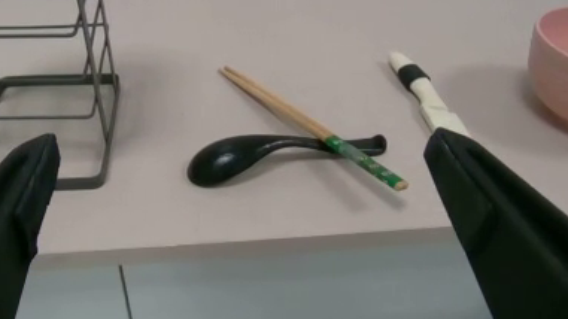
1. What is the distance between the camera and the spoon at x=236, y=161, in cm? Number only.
36.8
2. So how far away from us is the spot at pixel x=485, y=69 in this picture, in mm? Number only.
552
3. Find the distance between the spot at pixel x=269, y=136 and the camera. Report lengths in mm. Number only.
381
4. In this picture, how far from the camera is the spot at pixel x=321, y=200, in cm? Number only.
37.1
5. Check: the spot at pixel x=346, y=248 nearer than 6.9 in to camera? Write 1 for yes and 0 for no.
0
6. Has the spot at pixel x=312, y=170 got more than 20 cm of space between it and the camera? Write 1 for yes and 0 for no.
1
